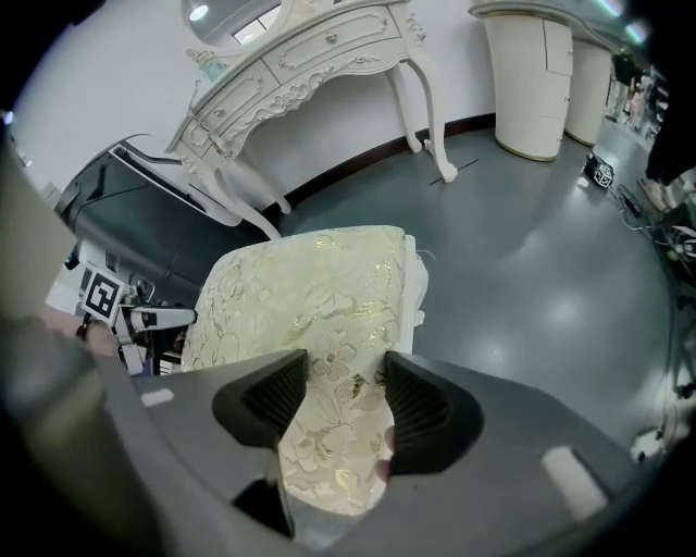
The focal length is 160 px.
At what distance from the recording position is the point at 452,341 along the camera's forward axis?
16.47 inches

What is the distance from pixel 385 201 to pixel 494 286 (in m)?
0.59

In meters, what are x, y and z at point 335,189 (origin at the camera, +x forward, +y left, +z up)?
(0.993, 0.077, 0.552)

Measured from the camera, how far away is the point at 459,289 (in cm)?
46.8

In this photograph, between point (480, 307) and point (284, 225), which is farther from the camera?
point (284, 225)

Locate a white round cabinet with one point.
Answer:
(533, 66)

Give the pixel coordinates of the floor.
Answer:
(522,262)

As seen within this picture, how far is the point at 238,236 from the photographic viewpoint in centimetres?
77.1

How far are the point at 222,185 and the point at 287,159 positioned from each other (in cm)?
48.2

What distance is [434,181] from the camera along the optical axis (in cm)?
68.8

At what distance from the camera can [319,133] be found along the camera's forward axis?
0.76m

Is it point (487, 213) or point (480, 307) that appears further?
point (487, 213)

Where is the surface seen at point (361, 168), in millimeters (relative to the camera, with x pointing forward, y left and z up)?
(966, -93, 701)

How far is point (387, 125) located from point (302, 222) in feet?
2.57

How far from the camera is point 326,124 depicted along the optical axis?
721 millimetres

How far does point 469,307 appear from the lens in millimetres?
434

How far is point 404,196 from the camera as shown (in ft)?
2.38

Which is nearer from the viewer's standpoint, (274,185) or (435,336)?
(435,336)

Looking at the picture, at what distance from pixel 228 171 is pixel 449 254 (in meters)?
1.26
